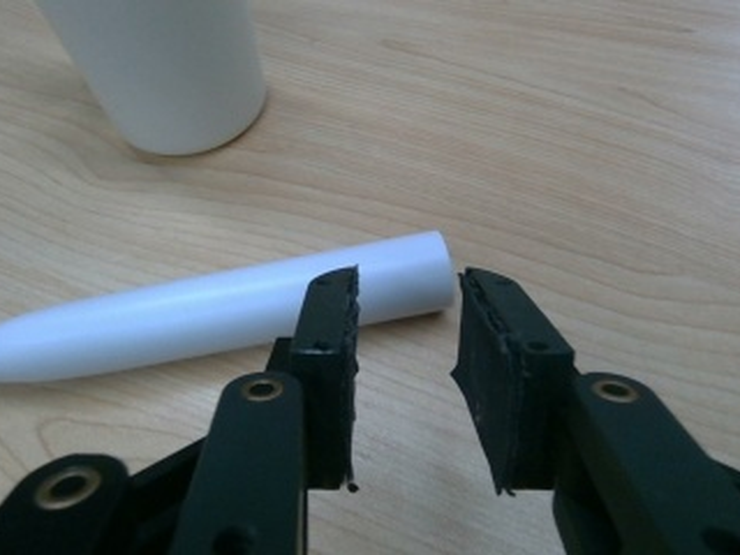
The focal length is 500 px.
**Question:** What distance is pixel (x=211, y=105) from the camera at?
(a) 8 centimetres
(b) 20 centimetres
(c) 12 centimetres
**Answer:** (b) 20 centimetres

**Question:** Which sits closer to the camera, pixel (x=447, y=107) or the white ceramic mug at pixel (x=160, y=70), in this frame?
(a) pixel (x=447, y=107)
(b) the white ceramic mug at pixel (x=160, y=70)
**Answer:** (b) the white ceramic mug at pixel (x=160, y=70)

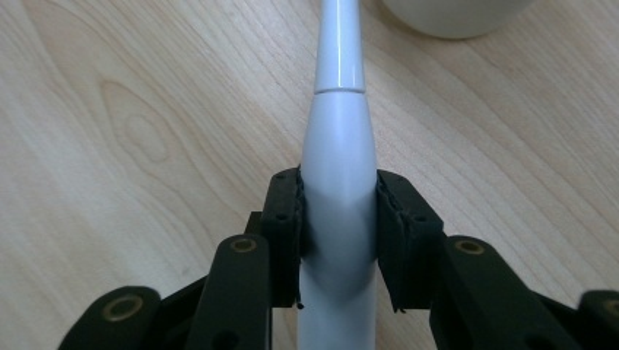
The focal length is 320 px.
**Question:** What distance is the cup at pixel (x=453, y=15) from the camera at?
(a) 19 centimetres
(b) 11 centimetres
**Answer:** (b) 11 centimetres

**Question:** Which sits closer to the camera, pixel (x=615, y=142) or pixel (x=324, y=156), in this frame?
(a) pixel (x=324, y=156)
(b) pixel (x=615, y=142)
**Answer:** (a) pixel (x=324, y=156)

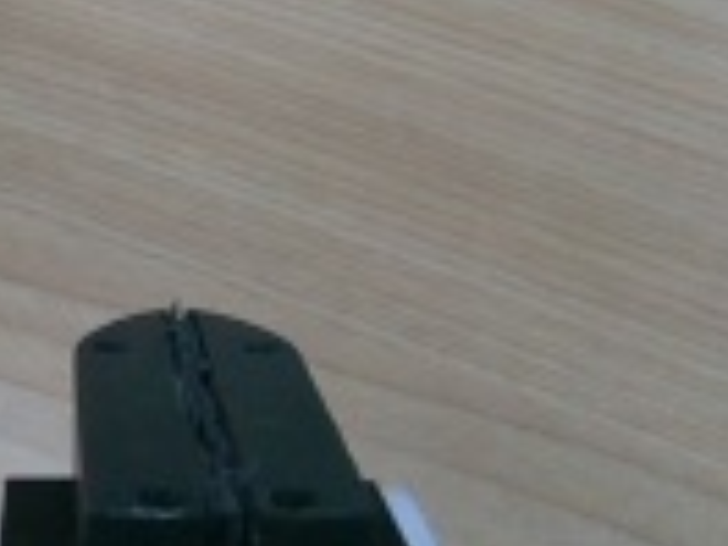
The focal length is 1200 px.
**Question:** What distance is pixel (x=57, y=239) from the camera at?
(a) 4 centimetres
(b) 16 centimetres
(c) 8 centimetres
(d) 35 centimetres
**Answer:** (b) 16 centimetres

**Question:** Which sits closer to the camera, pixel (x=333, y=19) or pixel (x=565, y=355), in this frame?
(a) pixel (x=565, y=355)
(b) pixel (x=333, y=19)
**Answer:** (a) pixel (x=565, y=355)

